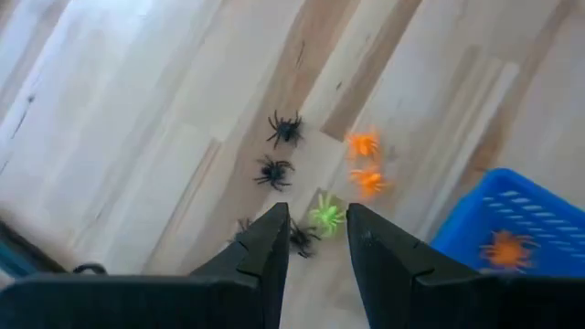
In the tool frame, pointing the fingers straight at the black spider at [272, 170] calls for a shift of 3 cm left and 3 cm down.
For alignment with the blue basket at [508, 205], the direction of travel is right.
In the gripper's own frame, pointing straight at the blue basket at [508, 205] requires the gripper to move down.
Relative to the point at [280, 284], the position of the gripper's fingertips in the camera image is higher.
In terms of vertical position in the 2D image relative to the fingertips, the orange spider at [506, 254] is further down.
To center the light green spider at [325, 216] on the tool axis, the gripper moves 1 cm right and 6 cm down.
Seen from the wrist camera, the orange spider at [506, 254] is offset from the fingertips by 14 cm right.
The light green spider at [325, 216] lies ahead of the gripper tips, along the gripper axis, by 11 cm.
